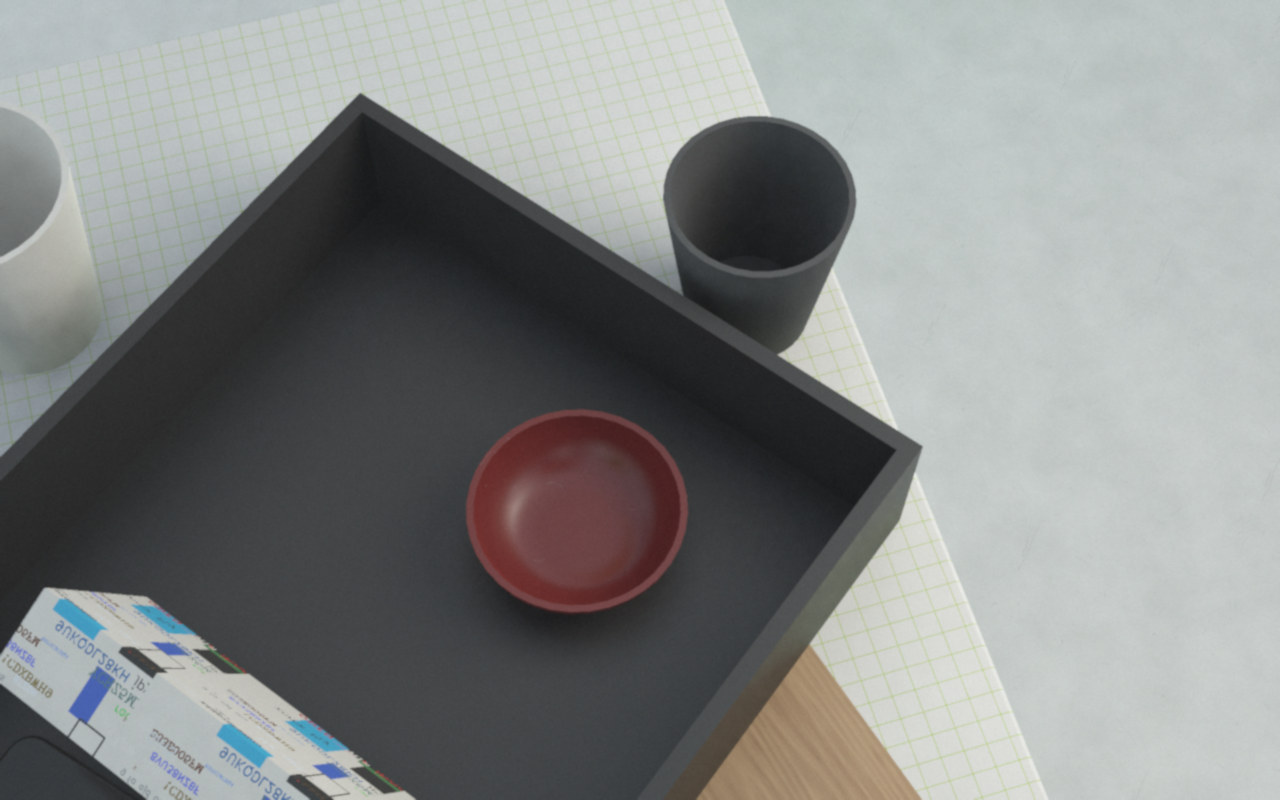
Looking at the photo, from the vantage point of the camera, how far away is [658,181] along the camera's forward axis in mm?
921

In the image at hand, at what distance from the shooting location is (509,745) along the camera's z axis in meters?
0.79

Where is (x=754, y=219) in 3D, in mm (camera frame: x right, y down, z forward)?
(53, -84, 875)

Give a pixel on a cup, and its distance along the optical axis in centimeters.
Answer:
(758, 223), 87.7 centimeters

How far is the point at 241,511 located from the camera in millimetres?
835

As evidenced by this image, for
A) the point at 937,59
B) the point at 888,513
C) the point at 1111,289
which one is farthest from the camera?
the point at 937,59

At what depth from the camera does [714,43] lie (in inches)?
37.79

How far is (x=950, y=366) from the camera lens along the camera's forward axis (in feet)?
5.92

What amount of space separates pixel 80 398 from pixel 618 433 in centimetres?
22.8

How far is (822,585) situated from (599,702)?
11.5 centimetres

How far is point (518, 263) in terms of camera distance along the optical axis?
86.5 centimetres

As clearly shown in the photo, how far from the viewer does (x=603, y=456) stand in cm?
83.7

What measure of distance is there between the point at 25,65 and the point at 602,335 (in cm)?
130.0

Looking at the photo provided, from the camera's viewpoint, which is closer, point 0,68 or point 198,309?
point 198,309

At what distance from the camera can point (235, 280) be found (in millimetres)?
834

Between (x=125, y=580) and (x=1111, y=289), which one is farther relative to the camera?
(x=1111, y=289)

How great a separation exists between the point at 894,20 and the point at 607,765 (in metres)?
1.36

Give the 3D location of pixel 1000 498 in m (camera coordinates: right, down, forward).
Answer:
(0.333, 0.091, 1.740)
